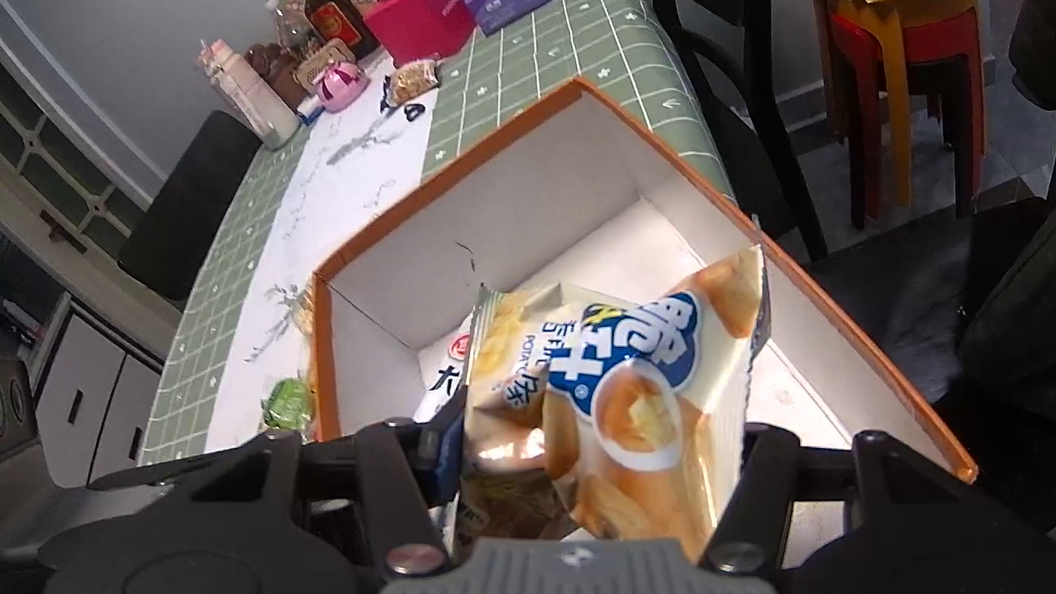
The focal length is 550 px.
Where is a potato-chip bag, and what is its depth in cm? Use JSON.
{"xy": [645, 398], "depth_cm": 8.9}
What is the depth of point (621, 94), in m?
0.494
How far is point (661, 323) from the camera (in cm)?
10.0
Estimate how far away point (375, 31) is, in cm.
73.3
